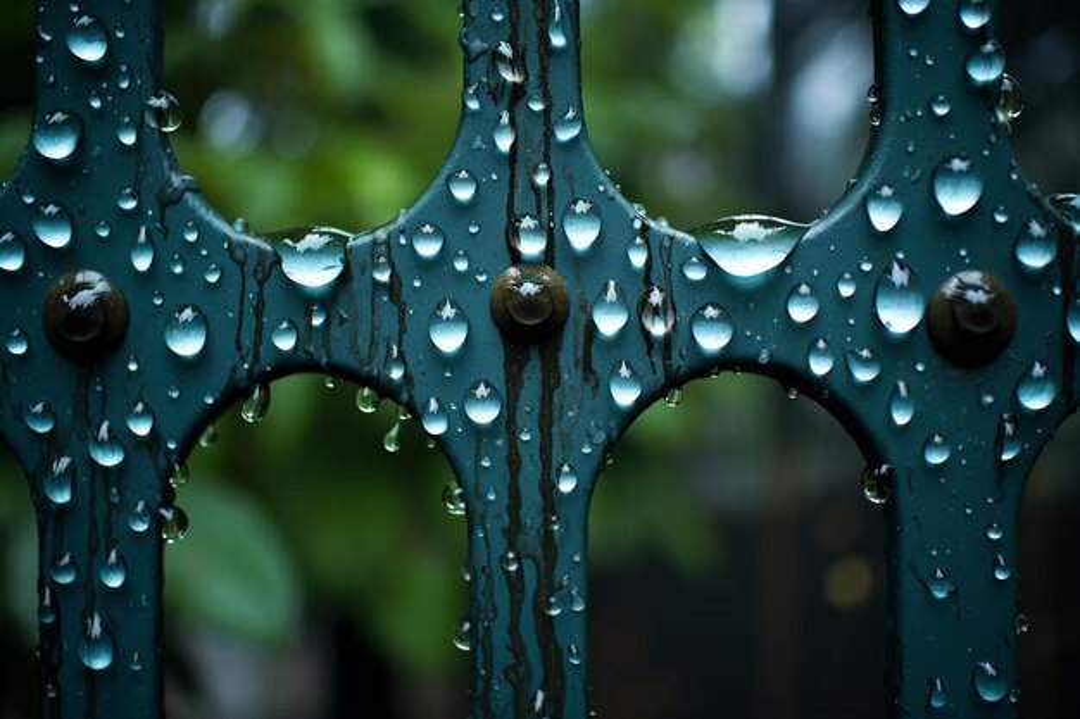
[INFO] object width the dark metal bolt located at (972, 318): 0.011 m
[INFO] the small water bead located at (749, 243) longest visible dimension: 0.012 m
[INFO] Euclidean the small water bead located at (749, 243)–the dark metal bolt located at (972, 318): 0.027 m
